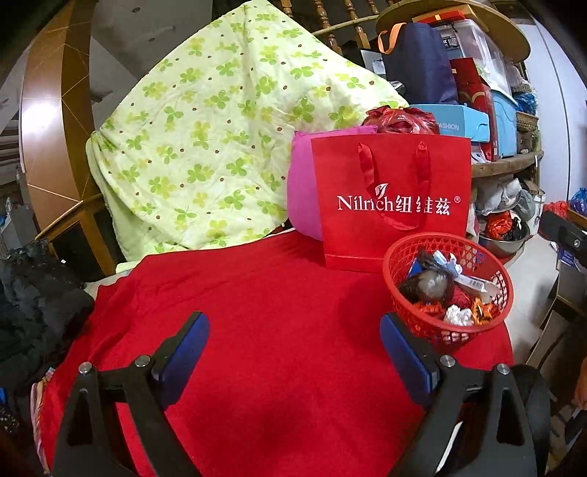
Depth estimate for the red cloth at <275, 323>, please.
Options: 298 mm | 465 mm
465 mm

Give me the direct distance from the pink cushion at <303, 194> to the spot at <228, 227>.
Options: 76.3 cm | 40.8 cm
40.8 cm

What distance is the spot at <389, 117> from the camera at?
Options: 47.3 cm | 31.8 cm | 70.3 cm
47.3 cm

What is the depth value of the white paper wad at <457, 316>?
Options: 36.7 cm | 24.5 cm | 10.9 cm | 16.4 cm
24.5 cm

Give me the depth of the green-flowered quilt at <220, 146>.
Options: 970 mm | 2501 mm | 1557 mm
970 mm

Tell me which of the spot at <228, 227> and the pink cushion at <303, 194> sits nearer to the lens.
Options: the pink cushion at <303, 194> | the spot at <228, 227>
the pink cushion at <303, 194>

